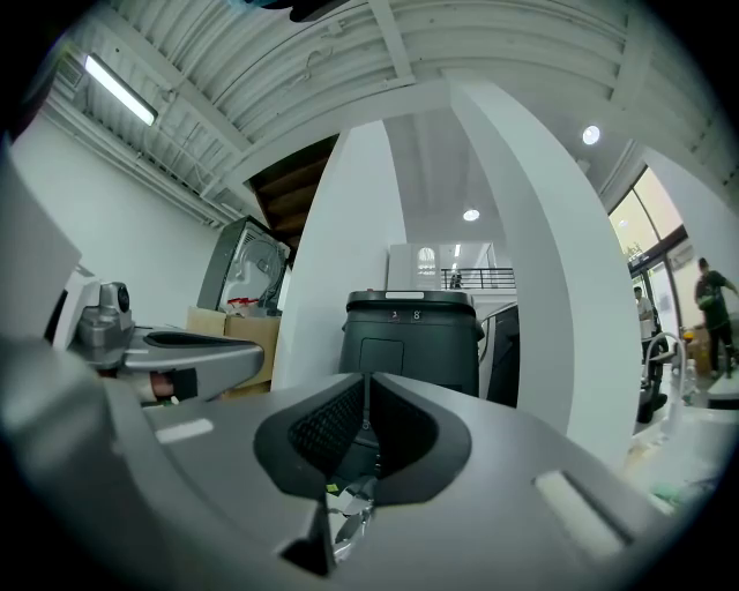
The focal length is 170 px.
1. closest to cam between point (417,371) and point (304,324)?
Point (417,371)
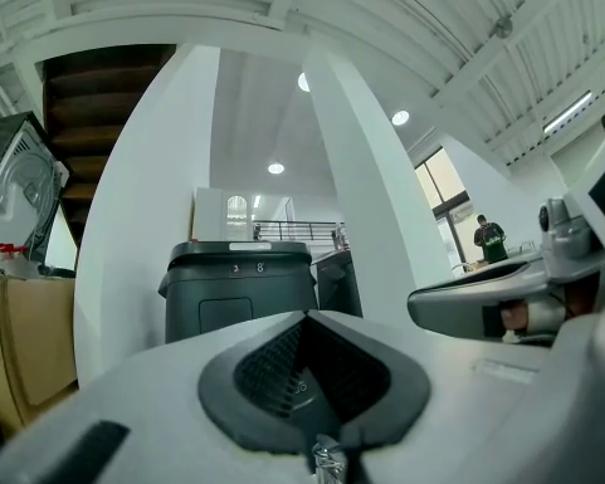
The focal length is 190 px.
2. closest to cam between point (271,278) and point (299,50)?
Point (271,278)
